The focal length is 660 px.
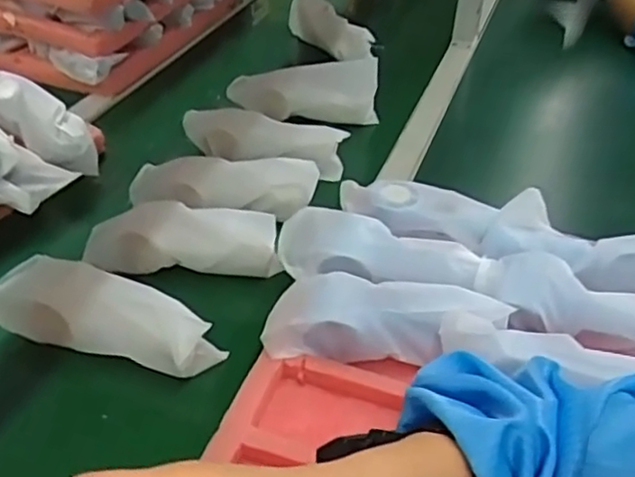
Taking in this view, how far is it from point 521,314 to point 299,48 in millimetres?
767

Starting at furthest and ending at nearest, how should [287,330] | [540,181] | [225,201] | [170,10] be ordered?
[540,181], [170,10], [225,201], [287,330]

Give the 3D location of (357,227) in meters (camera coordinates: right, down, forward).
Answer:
(0.037, -0.010, 0.600)

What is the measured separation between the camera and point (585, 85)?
3.880ft

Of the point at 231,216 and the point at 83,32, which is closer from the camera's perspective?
the point at 231,216

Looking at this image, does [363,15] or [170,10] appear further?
[363,15]

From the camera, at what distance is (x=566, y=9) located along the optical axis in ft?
4.627

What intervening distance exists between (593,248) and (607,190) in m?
0.723

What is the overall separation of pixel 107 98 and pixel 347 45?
1.269 ft

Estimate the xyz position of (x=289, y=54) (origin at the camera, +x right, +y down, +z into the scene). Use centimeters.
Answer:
(-5.1, -32.9, 118.2)

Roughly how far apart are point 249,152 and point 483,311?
0.382 meters

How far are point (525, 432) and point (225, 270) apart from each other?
375 mm

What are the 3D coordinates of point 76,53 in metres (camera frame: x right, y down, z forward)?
(-0.331, -0.253, 0.904)

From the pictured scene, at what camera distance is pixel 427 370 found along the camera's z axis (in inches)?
17.71

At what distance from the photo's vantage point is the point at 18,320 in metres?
0.576

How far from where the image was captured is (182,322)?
53.9 cm

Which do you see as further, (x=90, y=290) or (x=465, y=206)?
(x=465, y=206)

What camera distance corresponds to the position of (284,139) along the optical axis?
797 mm

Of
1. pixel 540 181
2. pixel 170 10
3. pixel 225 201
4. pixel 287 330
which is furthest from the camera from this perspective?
pixel 540 181

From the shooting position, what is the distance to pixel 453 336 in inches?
19.84

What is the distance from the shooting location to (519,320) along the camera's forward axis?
0.557m

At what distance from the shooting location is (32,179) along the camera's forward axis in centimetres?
71.5

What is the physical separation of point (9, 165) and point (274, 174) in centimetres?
27.5
